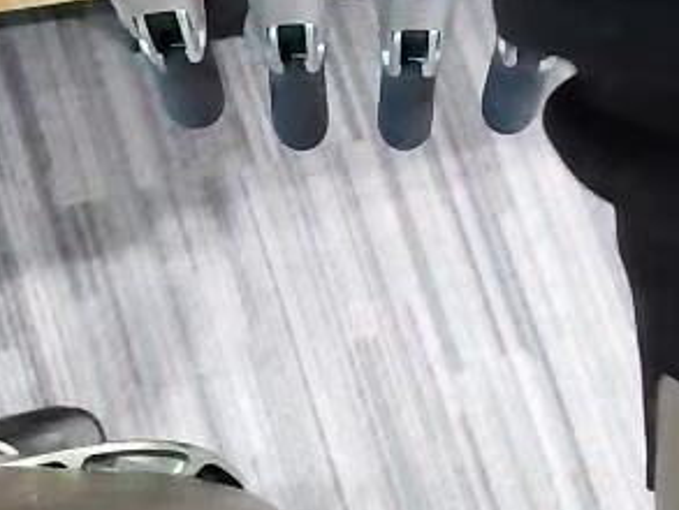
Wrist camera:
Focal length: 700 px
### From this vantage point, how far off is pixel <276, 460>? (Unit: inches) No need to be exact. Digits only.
25

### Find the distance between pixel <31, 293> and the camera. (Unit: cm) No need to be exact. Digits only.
63

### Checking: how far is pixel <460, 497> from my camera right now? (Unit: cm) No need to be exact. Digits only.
65

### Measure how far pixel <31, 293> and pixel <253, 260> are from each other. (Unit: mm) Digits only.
197

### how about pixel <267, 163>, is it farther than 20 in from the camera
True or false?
true

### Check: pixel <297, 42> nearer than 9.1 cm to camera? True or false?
false

